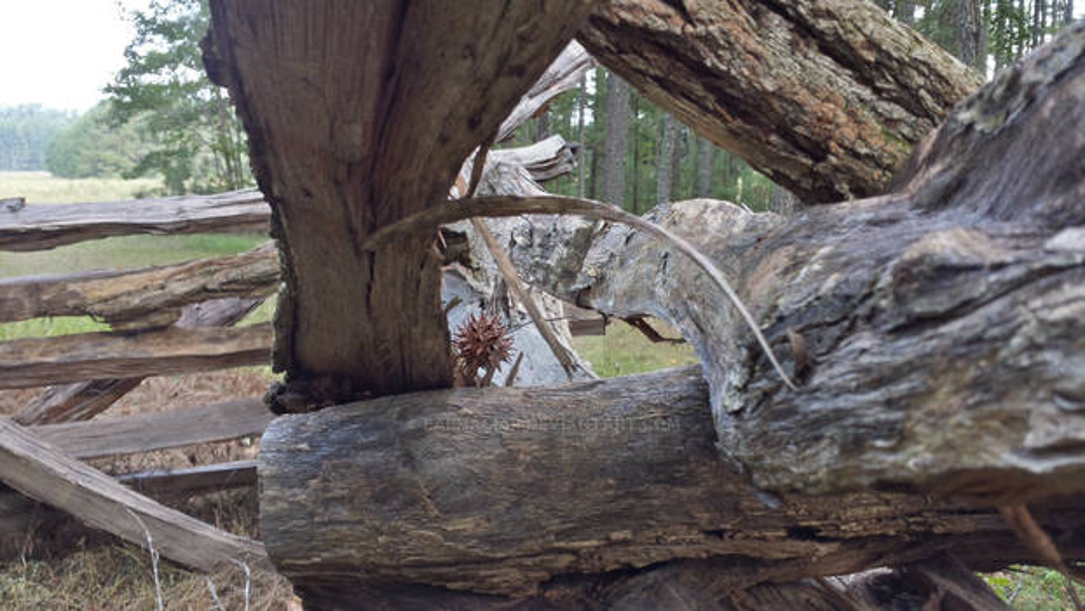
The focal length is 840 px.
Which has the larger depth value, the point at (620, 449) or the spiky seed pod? The spiky seed pod
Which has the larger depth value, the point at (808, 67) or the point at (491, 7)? The point at (808, 67)
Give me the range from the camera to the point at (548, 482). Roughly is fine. ~15 inches
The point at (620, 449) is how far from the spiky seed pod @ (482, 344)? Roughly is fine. ~4 inches
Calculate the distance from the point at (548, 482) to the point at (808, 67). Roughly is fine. ~10 inches
